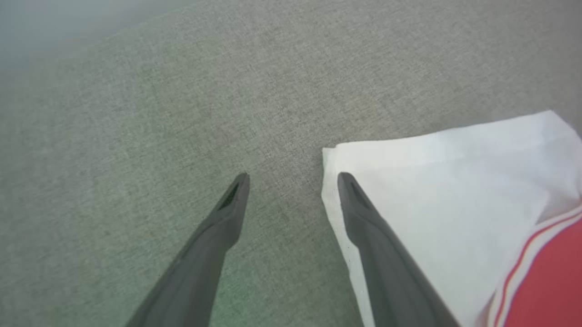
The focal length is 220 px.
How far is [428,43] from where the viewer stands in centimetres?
14.3

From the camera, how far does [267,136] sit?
0.121 metres

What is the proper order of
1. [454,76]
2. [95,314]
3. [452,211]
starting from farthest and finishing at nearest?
1. [454,76]
2. [452,211]
3. [95,314]

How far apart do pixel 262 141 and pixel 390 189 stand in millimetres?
75

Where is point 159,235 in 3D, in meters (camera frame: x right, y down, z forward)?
(-0.063, 0.029, 0.103)

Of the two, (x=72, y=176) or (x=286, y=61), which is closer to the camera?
(x=72, y=176)

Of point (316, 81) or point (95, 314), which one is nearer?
point (95, 314)

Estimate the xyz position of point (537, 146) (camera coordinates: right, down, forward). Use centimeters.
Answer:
(15.2, -1.7, 12.8)

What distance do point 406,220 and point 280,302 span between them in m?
0.078

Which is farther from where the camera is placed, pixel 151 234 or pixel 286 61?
pixel 286 61

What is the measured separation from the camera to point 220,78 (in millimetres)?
125

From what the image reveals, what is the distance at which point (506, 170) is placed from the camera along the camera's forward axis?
0.124 meters

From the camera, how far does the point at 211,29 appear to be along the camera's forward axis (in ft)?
0.431

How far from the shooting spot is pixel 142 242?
10.1 cm

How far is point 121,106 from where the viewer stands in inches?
4.49

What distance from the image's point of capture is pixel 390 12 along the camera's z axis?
149mm

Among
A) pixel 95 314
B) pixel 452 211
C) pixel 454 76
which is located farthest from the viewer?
pixel 454 76

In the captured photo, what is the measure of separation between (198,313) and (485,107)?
0.189 metres

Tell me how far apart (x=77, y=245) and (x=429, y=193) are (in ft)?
0.585

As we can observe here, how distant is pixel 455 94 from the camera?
0.136 metres

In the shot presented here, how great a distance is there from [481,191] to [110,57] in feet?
0.734

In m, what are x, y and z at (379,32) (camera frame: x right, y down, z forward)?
(0.059, -0.096, 0.145)

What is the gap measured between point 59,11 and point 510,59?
1.216 feet
